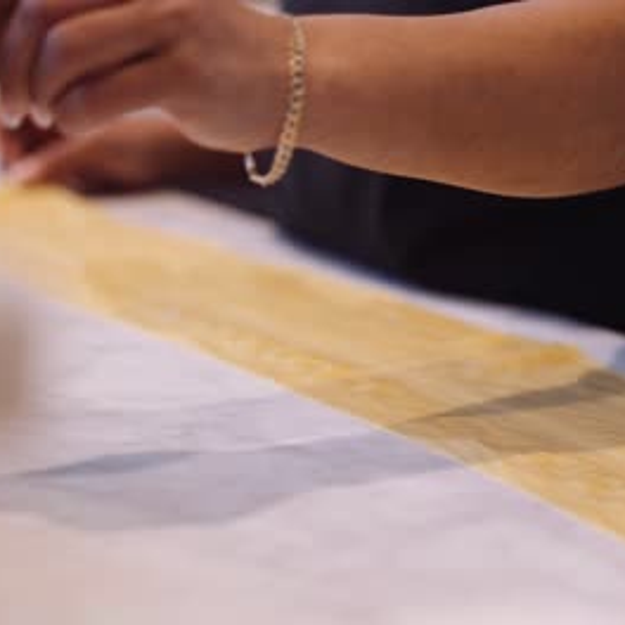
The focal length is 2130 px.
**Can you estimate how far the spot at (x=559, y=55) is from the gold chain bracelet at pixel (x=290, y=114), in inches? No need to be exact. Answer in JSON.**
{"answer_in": 5}

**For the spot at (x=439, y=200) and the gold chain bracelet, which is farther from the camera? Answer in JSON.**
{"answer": "spot at (x=439, y=200)"}

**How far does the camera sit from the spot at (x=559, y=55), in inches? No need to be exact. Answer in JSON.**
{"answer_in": 33}

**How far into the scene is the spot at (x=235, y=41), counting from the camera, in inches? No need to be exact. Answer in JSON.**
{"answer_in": 31}

